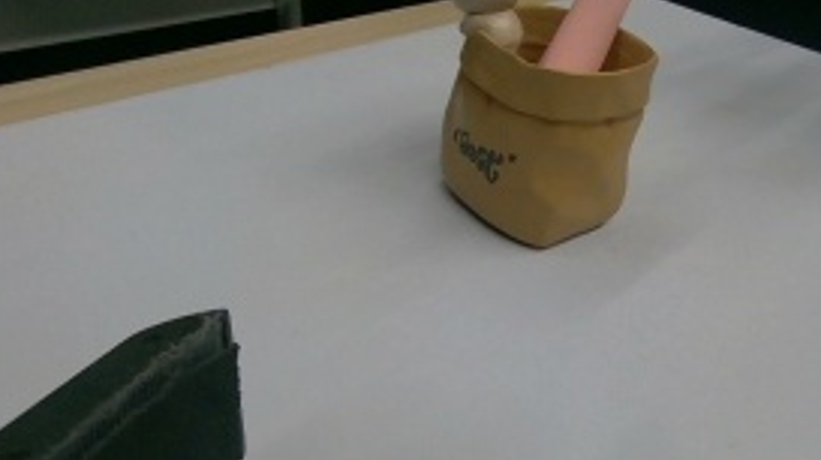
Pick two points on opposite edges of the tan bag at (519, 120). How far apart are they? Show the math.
Actual size ≈ 7.8 cm
Opposite edges: (448, 103), (629, 148)
Apparent size = √((629 − 448)² + (148 − 103)²) = 187 px
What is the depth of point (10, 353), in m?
0.201
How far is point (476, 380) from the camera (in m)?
0.218
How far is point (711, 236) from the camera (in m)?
0.307
